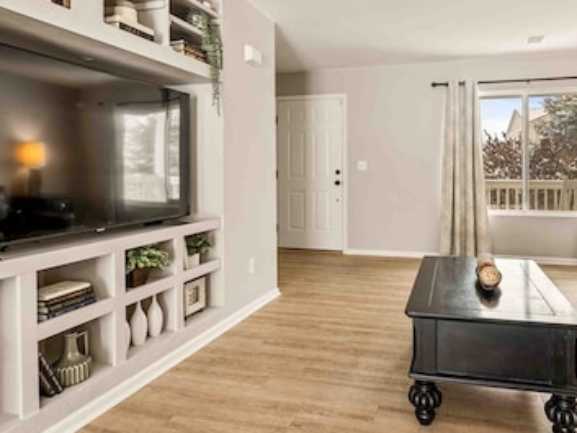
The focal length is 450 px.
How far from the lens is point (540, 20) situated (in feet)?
11.5

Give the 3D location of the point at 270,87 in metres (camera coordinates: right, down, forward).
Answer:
(-0.13, -1.10, 3.77)

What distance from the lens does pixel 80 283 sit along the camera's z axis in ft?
7.37

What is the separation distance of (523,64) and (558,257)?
2.24 meters

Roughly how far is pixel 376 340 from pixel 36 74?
2.30 meters

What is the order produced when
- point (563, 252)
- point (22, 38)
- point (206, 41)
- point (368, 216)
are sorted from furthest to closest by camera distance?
point (368, 216) > point (563, 252) > point (206, 41) > point (22, 38)

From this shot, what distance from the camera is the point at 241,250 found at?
3.41m

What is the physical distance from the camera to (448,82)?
4980mm

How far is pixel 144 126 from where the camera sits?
8.71ft

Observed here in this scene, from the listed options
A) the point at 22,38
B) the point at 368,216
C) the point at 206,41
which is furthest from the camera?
the point at 368,216

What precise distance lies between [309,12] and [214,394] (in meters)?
2.89

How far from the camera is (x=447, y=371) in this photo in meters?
1.89

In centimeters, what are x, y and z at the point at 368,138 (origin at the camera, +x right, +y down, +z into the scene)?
(105, -100, 555)

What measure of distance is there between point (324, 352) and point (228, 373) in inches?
22.5

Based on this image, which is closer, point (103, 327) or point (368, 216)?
point (103, 327)

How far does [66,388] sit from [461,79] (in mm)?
4741

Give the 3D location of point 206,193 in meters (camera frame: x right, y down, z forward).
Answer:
(-0.53, -0.17, 3.16)

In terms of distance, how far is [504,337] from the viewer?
1.80 m

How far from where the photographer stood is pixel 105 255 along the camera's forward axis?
2.30 metres

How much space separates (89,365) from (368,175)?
13.3 feet

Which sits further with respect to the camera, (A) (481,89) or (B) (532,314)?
(A) (481,89)

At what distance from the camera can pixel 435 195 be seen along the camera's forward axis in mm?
5261

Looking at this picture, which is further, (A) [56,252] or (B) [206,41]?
(B) [206,41]
